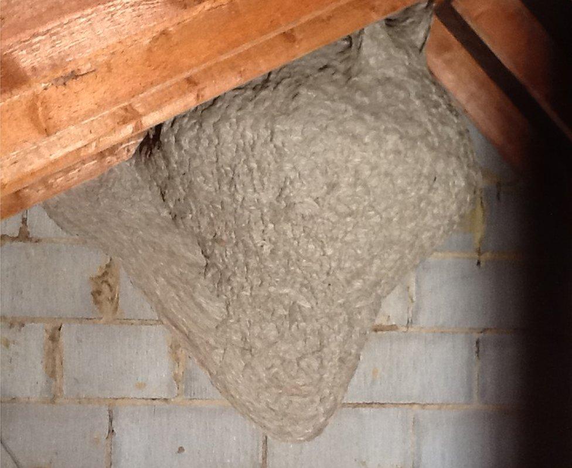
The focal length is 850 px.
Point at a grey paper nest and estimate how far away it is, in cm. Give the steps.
Location: (288, 217)
Edge pixels: (177, 334), (426, 68)
Apparent size = √((426 - 177)² + (334 - 68)²) = 364 px
Real size ≈ 88.0 cm
Depth = focal length × real size / apparent size = 850 × 88.0 / 364 = 205.5 cm
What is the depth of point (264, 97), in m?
1.932
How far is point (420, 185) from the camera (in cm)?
201.6
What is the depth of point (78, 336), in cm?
230.3
